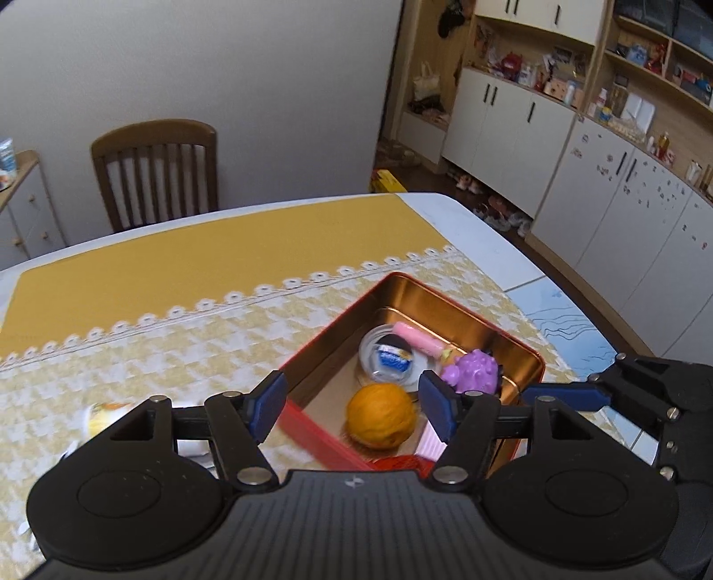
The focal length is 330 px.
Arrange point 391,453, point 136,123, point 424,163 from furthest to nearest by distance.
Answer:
point 424,163 → point 136,123 → point 391,453

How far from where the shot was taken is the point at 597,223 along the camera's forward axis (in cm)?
149.5

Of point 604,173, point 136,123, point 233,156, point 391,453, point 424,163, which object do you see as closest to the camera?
point 391,453

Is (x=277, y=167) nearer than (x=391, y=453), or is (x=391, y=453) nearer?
(x=391, y=453)

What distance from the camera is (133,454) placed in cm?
5.8

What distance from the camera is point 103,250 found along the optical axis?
0.380 meters

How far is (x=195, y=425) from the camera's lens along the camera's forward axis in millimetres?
82

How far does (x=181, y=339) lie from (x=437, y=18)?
10.412ft

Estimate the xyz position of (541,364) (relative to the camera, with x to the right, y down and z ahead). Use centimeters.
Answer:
(17.3, 6.2, 26.8)

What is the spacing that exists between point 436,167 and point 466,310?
2.550 metres

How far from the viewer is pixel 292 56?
867 millimetres

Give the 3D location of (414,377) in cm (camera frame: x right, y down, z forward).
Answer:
(5.4, 7.0, 28.7)

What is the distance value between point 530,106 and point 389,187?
1142 millimetres

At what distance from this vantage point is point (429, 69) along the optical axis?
7.933 ft

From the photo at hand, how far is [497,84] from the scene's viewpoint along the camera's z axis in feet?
5.777

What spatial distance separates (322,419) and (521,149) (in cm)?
217.4

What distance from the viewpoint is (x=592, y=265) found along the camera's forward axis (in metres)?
1.593

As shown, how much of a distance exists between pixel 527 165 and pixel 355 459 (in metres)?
2.177

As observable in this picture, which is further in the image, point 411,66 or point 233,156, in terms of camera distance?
point 411,66

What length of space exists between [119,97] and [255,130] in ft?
1.610

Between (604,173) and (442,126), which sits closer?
(604,173)

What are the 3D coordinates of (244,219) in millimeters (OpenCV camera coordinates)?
(-162, -116, 468)

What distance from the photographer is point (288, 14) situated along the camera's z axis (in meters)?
0.750
